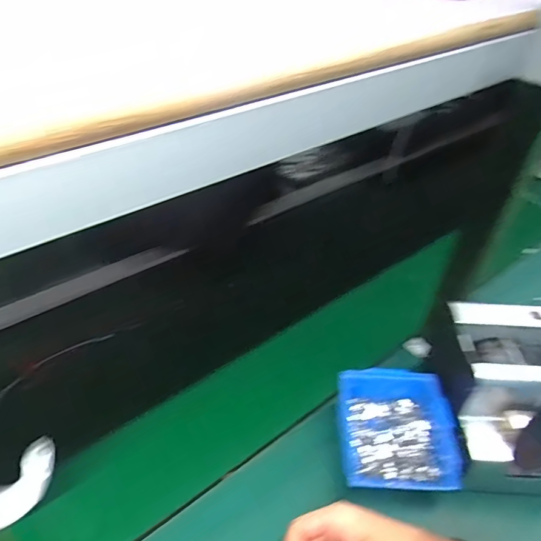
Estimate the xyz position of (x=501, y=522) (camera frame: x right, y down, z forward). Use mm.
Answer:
(293, 320, 551)

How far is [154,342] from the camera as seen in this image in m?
0.881

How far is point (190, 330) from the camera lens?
2.915ft

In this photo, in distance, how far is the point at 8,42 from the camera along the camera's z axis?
0.682 m

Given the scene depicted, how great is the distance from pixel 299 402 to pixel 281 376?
5.1 cm

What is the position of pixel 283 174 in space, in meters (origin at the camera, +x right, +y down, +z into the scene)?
(0.037, -0.273, 1.236)

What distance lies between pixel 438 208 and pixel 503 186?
179 millimetres

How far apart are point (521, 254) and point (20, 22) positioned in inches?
46.06

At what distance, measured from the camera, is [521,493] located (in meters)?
0.521

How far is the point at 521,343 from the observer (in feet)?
1.809

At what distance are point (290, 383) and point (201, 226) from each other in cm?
34.9

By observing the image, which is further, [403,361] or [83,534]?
[403,361]

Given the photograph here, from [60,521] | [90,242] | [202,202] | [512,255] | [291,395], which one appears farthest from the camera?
[512,255]

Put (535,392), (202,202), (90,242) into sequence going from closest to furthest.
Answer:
(535,392), (202,202), (90,242)

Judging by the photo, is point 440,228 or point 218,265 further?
point 218,265

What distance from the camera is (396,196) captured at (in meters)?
0.804

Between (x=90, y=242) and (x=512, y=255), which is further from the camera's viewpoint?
(x=512, y=255)

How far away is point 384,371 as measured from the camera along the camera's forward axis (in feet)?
1.897

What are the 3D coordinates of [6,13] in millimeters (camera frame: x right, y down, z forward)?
(-403, -392, 661)

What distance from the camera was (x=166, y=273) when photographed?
0.866 m

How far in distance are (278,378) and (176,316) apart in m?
0.286

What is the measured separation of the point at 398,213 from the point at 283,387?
0.388 meters

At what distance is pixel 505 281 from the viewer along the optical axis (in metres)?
1.235
